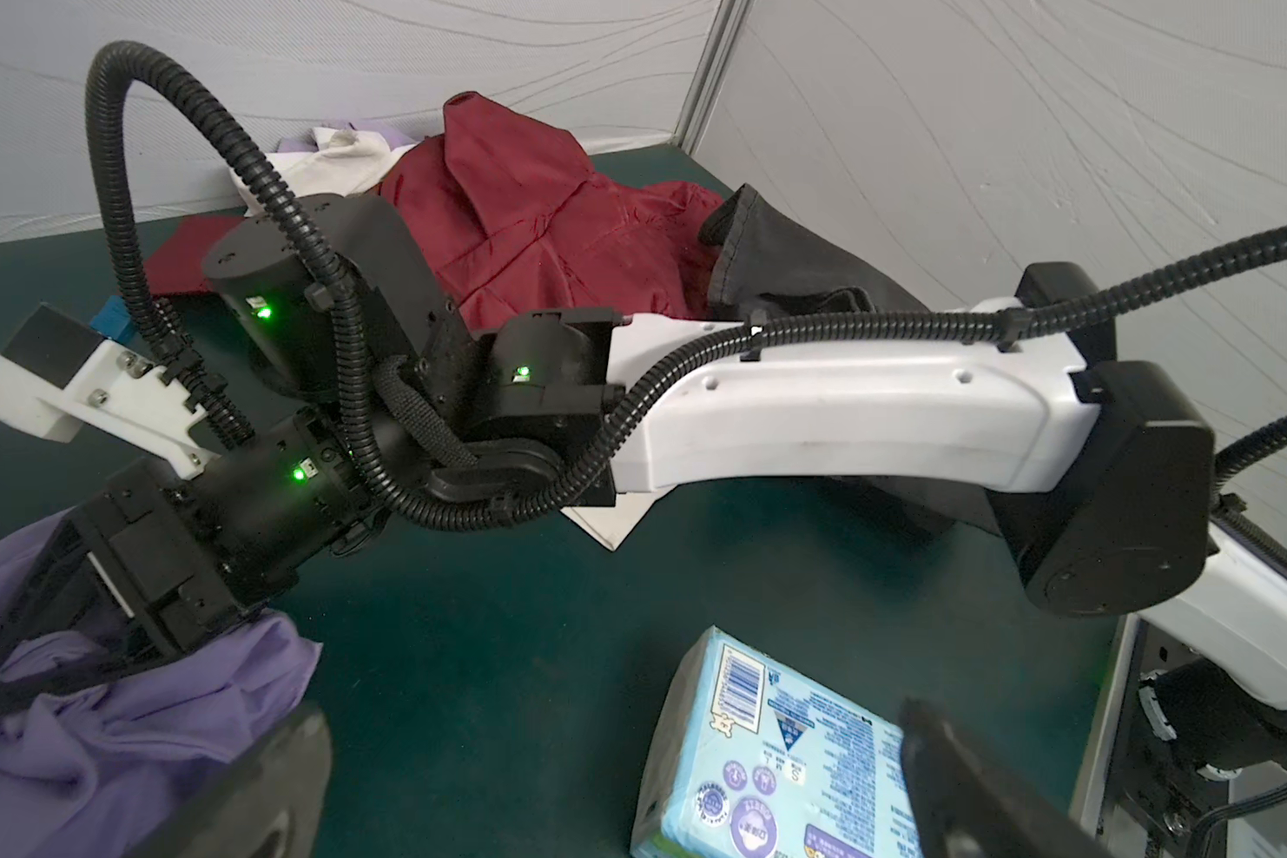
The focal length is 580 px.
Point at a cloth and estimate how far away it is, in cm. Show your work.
Position in the image: (532, 234)
Edge pixels: (387, 174), (705, 307)
Span in the image = sqrt((705 - 387)^2 + (307 - 174)^2) = 345 px
Real span: about 30.4 cm
Distance = focal length * real span / span in the image = 580 * 30.4 / 345 = 51.1 cm
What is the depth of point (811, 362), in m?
0.20
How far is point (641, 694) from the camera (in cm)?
34.2
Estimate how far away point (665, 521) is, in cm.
42.5
